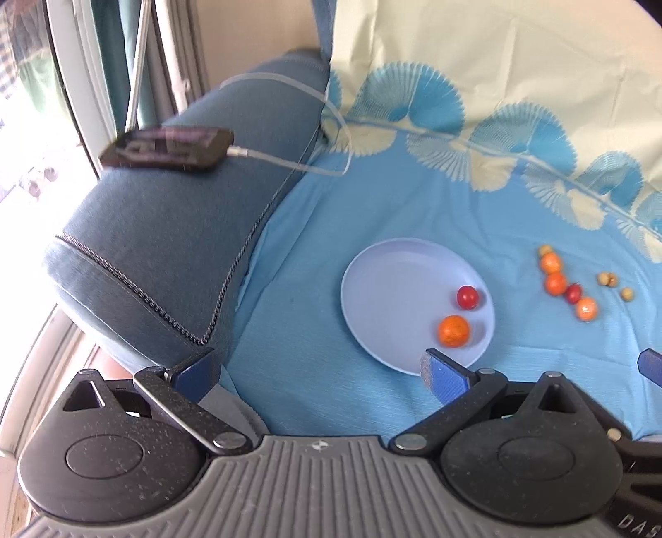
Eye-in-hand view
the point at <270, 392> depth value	31 cm
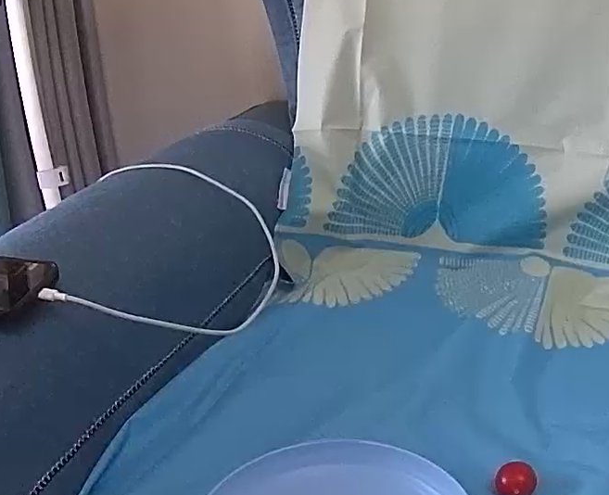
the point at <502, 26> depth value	74 cm
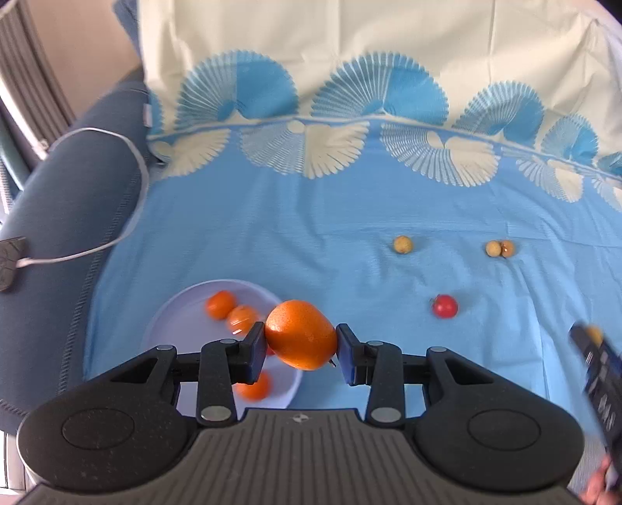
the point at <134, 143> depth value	45 cm
